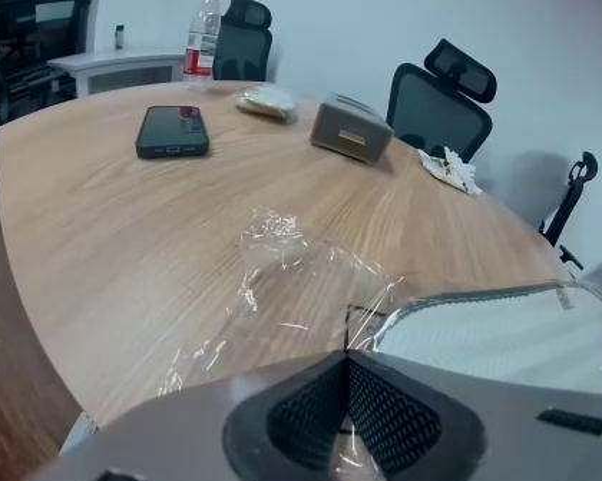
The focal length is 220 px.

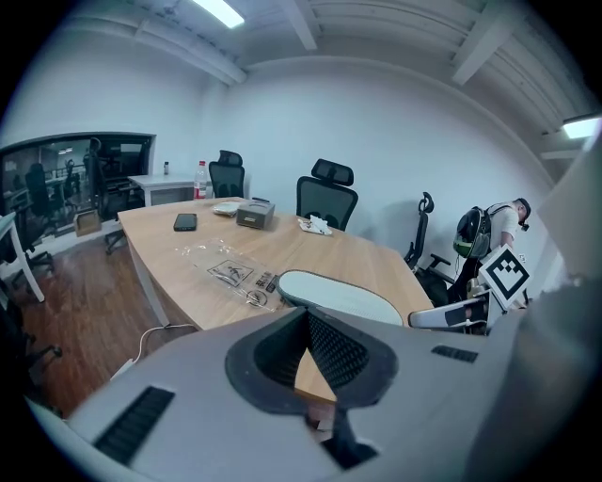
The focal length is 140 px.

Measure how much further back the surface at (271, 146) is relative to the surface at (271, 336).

155.2 cm

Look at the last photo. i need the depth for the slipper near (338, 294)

27.1 cm

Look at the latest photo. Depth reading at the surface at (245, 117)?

157.6 cm

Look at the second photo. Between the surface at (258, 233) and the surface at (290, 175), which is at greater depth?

the surface at (290, 175)

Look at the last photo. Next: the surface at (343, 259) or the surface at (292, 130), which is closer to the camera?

the surface at (343, 259)

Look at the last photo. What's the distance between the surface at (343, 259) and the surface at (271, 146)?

177.6 cm

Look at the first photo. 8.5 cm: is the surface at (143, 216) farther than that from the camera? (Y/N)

Y

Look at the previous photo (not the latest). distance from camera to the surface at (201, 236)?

14.5 cm

